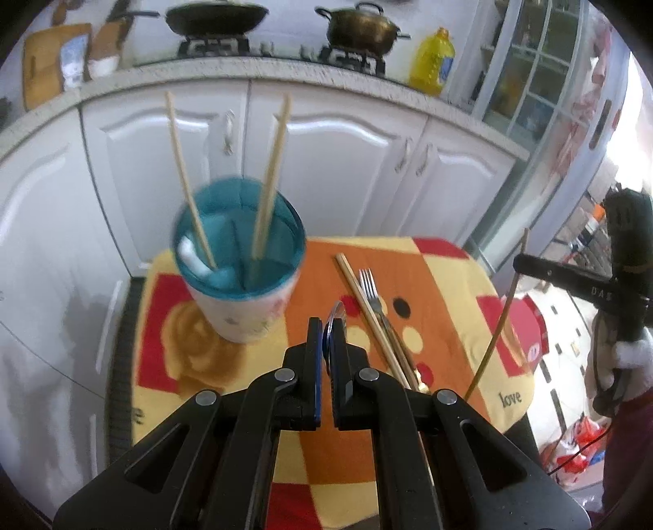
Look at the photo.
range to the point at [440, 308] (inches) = 15
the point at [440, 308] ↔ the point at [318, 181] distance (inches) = 18
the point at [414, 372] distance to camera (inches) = 11
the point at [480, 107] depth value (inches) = 31
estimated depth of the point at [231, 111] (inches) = 18
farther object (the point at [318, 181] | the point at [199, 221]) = point at [318, 181]
